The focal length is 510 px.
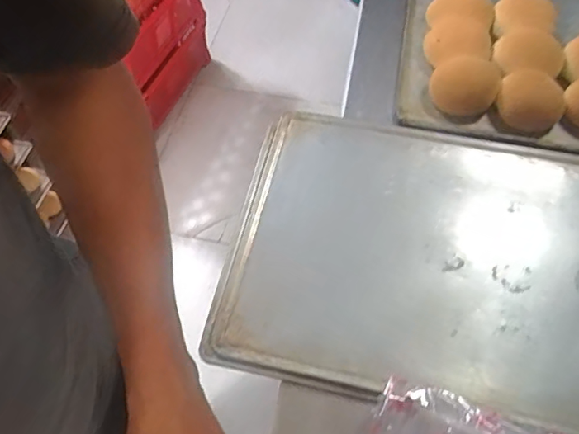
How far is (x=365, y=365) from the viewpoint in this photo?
0.489 meters

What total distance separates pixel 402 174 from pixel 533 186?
0.148 meters

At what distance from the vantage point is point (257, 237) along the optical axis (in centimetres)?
57.2

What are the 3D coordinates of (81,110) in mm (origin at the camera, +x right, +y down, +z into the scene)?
(-125, -64, 303)

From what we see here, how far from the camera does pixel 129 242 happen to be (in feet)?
1.060

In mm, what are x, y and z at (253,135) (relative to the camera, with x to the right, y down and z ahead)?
(-108, -247, 1551)

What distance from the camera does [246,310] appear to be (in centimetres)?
52.5

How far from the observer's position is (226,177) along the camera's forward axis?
4.967ft

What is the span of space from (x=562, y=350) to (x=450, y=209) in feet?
0.586

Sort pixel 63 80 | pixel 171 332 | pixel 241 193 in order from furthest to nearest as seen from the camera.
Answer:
pixel 241 193 → pixel 171 332 → pixel 63 80

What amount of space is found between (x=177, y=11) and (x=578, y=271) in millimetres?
1329

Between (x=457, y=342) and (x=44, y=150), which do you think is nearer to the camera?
(x=44, y=150)

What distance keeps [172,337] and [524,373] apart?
1.135 ft

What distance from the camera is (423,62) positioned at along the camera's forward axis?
710mm

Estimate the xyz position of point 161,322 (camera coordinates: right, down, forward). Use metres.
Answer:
(-0.082, 0.067, 0.322)

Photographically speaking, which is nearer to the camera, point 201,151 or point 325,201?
point 325,201

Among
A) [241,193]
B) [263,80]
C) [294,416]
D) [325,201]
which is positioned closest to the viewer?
[294,416]

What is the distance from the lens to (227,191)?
1479 millimetres

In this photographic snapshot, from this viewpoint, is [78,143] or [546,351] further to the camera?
[546,351]

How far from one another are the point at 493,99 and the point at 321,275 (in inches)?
12.98

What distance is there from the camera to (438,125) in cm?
65.2

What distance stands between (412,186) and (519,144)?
0.506 ft

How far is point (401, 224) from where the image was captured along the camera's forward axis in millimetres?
573
